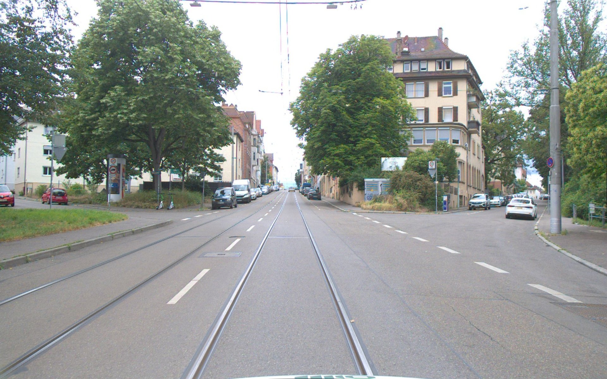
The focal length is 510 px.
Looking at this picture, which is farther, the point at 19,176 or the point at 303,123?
the point at 19,176

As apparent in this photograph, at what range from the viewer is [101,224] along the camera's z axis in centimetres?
1960

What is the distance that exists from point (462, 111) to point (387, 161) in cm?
2217

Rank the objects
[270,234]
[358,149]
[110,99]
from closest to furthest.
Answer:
[270,234], [110,99], [358,149]

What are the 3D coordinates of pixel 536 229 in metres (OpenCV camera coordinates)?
(10.97, 1.97, 24.59)

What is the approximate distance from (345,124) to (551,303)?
45.0 m

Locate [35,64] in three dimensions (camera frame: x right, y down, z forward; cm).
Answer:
(-792, -337, 1482)

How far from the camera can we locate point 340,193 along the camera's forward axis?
6165 centimetres

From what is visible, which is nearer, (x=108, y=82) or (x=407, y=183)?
(x=108, y=82)

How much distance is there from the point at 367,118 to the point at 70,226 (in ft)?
124

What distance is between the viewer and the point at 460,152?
62090 mm

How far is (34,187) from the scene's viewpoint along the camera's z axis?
73254mm

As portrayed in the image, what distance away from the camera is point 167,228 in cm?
2034

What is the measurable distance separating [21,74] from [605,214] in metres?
24.8

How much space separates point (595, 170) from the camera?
25.5 m

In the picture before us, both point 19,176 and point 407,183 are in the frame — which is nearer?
point 407,183

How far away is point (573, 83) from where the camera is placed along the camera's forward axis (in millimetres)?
23314

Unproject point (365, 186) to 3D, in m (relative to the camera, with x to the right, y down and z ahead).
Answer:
(5.22, 0.00, 46.48)

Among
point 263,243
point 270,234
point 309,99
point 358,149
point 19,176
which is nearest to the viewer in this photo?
point 263,243

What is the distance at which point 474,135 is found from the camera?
72.4 meters

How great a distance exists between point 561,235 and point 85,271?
1765cm

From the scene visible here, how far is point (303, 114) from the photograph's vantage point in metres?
57.2

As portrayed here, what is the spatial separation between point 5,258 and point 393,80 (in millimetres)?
52072
